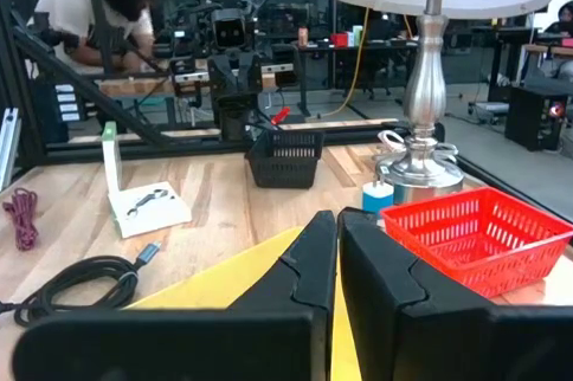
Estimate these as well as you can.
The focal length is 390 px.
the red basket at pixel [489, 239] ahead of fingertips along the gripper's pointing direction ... 289 millimeters
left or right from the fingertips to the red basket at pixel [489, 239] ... right
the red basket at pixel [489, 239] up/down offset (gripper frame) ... down by 179 millimeters
